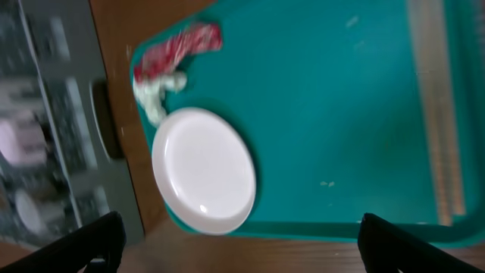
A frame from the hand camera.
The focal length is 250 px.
To be level with the teal tray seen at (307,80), the gripper must still advance 204 mm.
To reach the teal tray, the hand has to go right.
The gripper's vertical error to the teal tray, expressed in its own frame, is 13 mm up.
